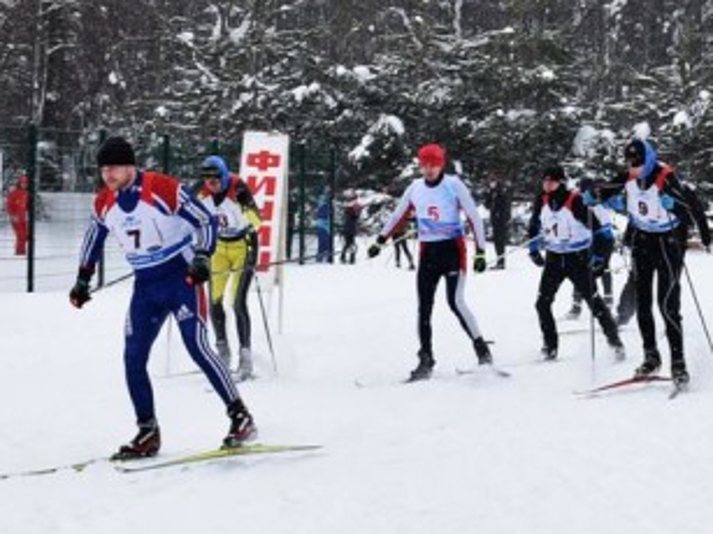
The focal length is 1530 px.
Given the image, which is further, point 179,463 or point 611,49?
point 611,49

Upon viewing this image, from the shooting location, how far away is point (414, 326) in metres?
16.7

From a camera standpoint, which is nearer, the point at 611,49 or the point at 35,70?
the point at 35,70

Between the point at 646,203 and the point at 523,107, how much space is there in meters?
22.5

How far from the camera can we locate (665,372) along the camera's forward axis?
12.4m

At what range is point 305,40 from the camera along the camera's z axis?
33936 mm

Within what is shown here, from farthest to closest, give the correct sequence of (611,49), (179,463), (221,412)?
(611,49)
(221,412)
(179,463)

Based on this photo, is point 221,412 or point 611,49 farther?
point 611,49

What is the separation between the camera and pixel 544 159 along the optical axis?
33818mm

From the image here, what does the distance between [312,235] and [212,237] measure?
2323 centimetres

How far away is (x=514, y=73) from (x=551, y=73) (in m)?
0.81

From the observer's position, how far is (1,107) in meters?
40.4

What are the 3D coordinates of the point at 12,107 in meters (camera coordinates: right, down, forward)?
(-9.43, -4.37, 41.54)

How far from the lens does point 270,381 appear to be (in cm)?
1228

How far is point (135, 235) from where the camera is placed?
8.48 metres

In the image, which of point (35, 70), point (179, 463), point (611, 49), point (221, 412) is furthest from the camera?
point (611, 49)

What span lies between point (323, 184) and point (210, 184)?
59.2 ft

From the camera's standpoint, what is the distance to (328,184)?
29.7 m

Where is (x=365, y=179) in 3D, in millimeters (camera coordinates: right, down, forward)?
(193, -1877, 33104)

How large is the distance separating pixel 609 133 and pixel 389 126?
506cm

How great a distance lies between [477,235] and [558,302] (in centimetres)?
824

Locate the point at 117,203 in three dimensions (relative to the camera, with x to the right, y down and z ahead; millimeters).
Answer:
(-1338, -358, 8486)

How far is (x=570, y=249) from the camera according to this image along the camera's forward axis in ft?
43.5
